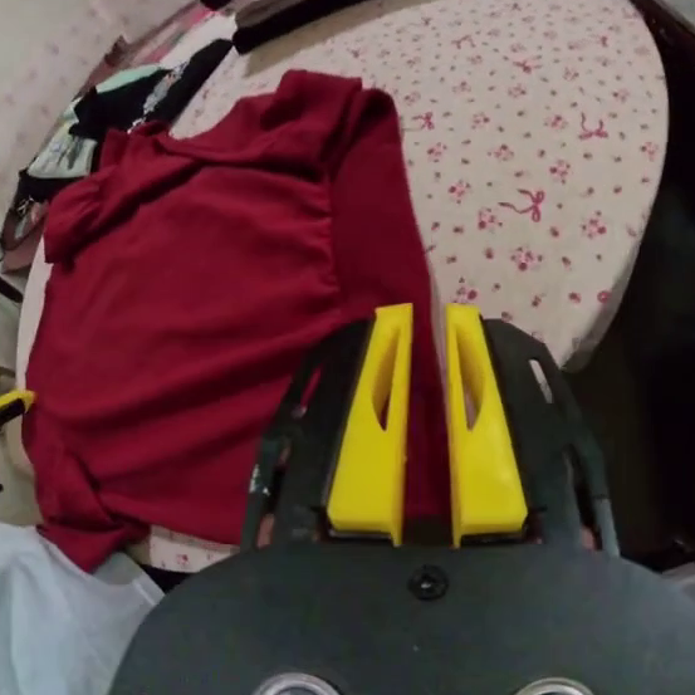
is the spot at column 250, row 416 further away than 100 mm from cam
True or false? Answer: True.
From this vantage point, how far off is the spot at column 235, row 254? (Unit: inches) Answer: 10.9 in.
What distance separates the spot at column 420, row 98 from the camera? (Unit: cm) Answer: 25.7 cm.
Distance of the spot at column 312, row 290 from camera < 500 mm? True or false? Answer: True.
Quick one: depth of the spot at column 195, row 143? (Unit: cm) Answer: 36.4 cm.
